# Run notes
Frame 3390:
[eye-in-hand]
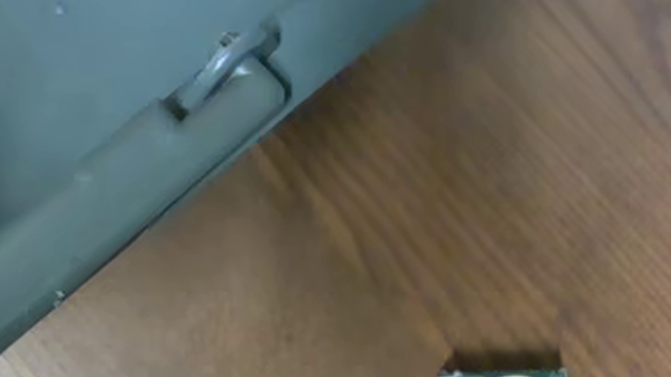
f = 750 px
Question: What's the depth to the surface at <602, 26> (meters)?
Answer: It's 0.504 meters away.

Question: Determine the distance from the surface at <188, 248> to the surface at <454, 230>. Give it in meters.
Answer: It comes to 0.151 meters.

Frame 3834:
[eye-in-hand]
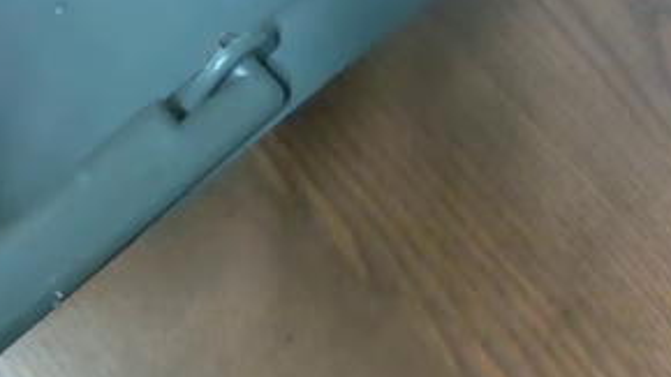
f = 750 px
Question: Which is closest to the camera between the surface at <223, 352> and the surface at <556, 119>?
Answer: The surface at <223, 352> sits closer.

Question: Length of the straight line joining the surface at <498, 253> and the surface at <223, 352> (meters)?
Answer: About 0.169 meters, straight-line.

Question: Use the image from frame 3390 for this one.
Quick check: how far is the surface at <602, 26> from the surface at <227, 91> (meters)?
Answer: Around 0.380 meters, point to point.

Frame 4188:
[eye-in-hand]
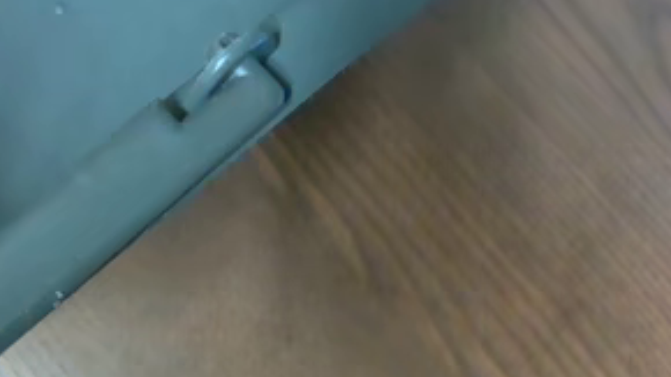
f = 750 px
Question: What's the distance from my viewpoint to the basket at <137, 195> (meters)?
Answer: About 0.130 meters from the camera.

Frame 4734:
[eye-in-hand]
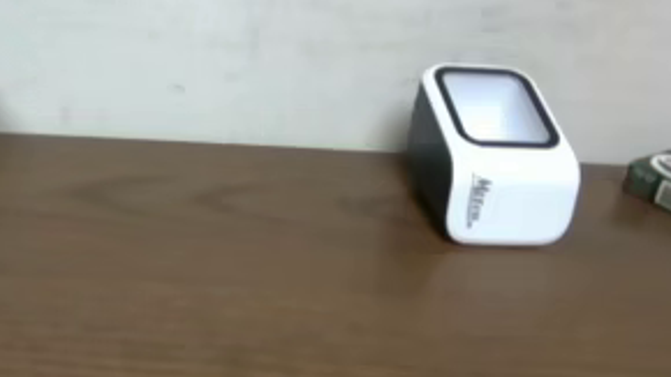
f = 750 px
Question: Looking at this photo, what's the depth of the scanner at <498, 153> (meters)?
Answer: 0.512 meters, roughly.

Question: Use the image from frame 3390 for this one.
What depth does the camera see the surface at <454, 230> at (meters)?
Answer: It's about 0.443 meters away.

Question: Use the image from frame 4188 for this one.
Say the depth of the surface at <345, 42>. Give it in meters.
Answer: Approximately 0.153 meters.

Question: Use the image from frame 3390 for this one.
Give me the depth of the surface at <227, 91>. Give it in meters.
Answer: It's roughly 0.179 meters from the lens.

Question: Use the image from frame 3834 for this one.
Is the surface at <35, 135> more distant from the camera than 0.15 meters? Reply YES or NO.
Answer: YES

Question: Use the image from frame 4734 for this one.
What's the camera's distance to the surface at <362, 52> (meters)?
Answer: It's 0.608 meters away.

